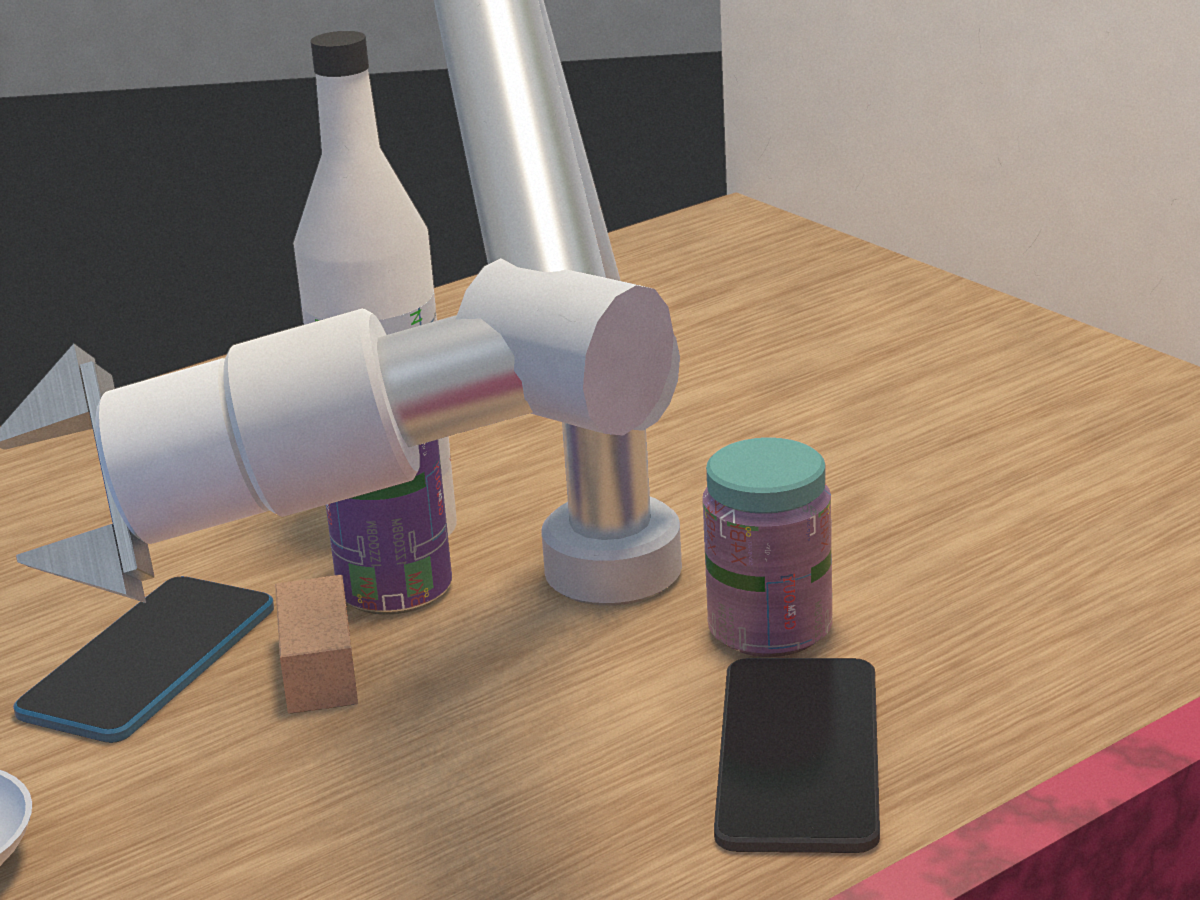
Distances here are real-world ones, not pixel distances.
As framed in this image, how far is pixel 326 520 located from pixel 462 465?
103mm

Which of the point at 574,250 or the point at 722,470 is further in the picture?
the point at 722,470

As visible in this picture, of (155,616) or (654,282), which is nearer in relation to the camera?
(155,616)

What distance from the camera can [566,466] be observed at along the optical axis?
122.3 cm

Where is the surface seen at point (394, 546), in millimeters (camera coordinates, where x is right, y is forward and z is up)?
(-113, 1209, -53)

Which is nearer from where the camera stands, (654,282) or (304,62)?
(654,282)

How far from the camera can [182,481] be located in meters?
0.851

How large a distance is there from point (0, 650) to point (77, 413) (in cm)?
38.8

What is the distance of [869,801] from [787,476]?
7.21 inches

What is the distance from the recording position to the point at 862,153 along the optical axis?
1.673 m

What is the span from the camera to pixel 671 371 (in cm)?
119.9

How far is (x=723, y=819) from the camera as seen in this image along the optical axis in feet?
3.372

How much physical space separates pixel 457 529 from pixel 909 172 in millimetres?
515

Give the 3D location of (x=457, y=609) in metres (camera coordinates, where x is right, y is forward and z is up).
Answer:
(-0.080, 1.233, -0.089)

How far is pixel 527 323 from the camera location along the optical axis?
0.846 meters

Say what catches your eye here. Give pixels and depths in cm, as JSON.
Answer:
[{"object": "jar", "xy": [768, 547], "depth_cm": 113.2}]

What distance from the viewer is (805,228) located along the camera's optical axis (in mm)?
1734

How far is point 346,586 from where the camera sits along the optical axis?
1.231 metres
